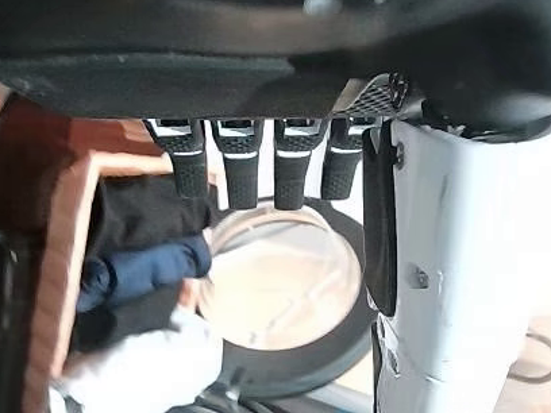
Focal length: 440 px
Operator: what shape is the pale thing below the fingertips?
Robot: Round, like a disc
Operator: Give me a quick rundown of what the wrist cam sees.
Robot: Black robot fingers with textured pads hang down from the top, with a white and black robot part along the right. Below them is a blurry pale round item on a dark base, and to the left an orange-brown box-like container holding dark, blue and white items that look like fabric.
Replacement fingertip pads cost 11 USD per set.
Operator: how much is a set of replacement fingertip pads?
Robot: A set costs 11 USD.
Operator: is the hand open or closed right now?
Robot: It's open, with the fingers extended.
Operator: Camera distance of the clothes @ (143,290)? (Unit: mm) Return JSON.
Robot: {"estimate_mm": 496}
